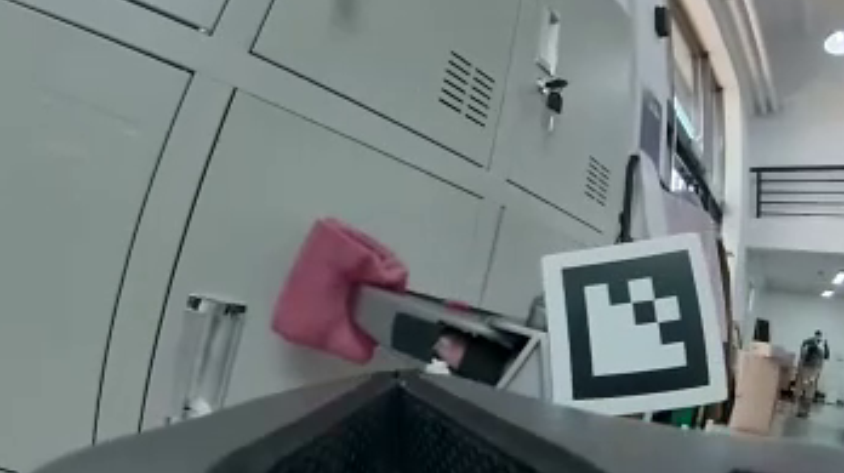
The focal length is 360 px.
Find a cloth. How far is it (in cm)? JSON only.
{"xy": [314, 314], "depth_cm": 21.1}
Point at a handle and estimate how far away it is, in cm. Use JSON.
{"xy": [212, 335], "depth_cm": 23.8}
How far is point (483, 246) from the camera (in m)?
0.378
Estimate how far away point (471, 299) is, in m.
0.370
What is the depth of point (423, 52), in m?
0.336
